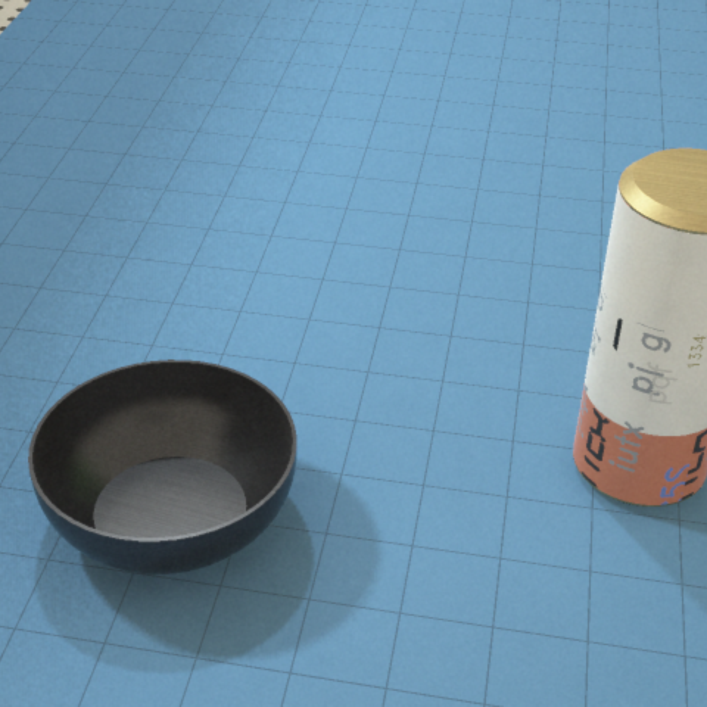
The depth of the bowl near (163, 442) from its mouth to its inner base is 0.035 metres.
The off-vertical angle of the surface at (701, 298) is 0 deg.
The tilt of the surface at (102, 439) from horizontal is 51 deg.
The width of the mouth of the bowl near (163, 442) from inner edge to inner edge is 0.096 metres.
